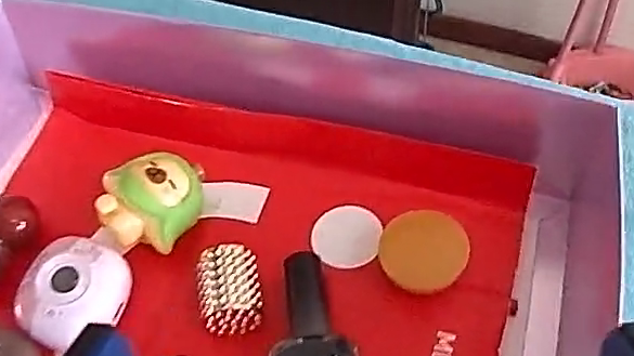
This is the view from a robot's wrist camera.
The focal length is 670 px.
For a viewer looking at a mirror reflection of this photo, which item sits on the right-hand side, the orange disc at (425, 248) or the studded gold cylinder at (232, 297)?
the studded gold cylinder
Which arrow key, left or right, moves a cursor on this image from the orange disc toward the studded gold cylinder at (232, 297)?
left
